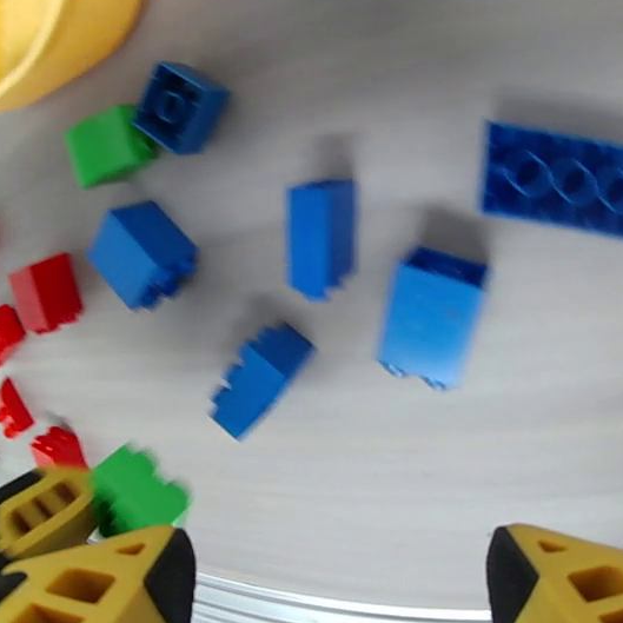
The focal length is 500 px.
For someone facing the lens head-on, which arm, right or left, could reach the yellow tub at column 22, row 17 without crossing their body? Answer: right
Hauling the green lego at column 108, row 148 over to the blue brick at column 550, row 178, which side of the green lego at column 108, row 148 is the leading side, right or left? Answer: right
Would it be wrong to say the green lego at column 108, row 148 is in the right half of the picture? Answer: yes
